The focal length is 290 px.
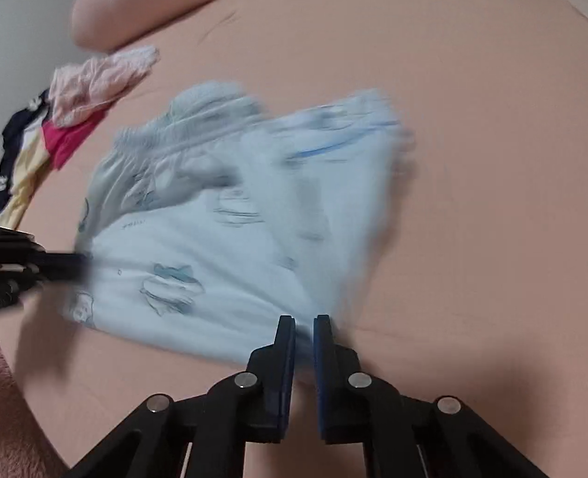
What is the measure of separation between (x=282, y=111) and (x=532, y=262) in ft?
0.705

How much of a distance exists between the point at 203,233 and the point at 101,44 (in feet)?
3.385

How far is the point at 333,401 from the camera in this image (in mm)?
70

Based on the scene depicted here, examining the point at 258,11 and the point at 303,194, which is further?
the point at 258,11

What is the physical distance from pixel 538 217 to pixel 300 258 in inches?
5.89

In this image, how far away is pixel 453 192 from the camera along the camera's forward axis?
0.150 meters

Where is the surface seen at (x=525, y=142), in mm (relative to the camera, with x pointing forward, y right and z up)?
(153, 172, 74)

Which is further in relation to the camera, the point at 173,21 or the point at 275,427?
the point at 173,21

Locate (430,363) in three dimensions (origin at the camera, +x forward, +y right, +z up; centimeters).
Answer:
(11.0, 6.1, -5.6)

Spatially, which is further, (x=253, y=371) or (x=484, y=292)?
(x=484, y=292)

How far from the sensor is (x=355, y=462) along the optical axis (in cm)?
9.8

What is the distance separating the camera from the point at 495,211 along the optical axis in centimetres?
13.8

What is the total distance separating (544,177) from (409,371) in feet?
0.529

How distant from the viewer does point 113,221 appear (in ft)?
0.585

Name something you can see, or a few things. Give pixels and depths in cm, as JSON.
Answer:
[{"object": "bed", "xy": [473, 89], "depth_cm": 18.9}]

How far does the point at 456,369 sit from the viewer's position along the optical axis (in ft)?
0.344

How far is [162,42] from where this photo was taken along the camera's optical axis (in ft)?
1.632

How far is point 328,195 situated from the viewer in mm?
148
